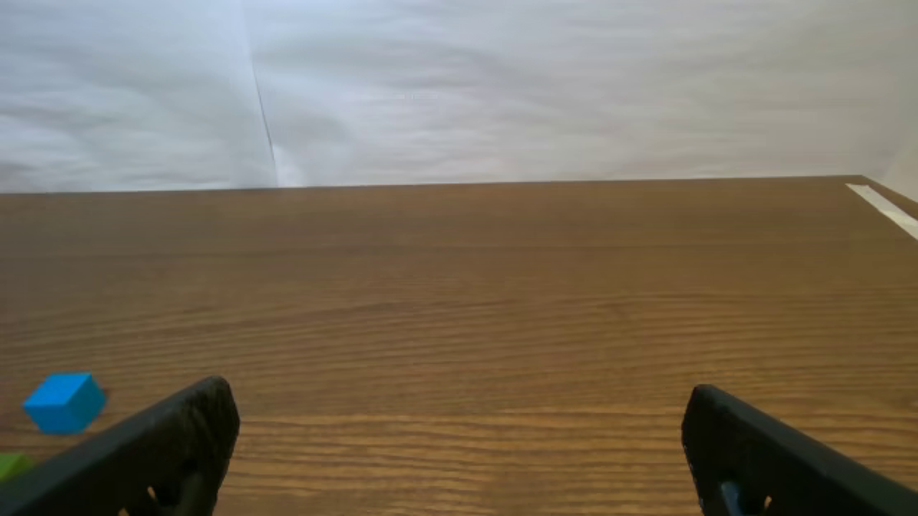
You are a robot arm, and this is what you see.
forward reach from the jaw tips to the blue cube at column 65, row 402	13.8cm.
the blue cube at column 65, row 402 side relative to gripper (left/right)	Left.
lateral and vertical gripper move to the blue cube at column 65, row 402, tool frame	Left: 24.8cm; down: 14.1cm.
